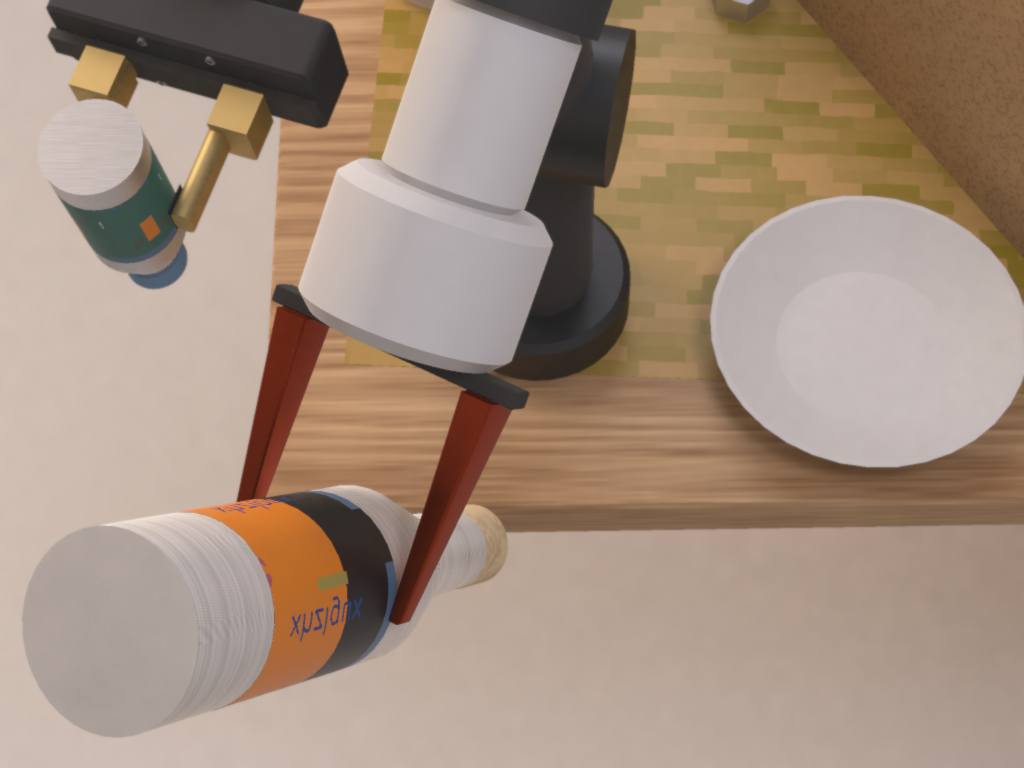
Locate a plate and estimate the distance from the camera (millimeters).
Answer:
[869,331], 1148 millimeters

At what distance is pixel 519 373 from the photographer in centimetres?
113.2

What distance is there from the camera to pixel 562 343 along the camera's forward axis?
1113 millimetres

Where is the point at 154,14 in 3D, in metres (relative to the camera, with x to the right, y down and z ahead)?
(-0.162, -0.167, 0.974)

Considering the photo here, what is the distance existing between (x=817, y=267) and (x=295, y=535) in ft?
1.872

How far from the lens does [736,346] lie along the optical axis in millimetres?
1130

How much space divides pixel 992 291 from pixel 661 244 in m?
0.180

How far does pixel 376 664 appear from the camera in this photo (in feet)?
6.559

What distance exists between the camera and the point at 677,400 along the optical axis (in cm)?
113.4

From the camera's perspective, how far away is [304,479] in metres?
1.115

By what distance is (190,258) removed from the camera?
2.225 meters

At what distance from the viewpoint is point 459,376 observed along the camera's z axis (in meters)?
0.679

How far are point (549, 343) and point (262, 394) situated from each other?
1.372 feet

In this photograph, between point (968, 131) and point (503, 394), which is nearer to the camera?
point (503, 394)

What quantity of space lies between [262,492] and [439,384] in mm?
428

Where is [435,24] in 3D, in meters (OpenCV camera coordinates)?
(-0.024, -0.110, 0.661)

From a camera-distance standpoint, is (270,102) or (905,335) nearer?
(270,102)

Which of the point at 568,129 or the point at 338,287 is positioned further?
the point at 568,129
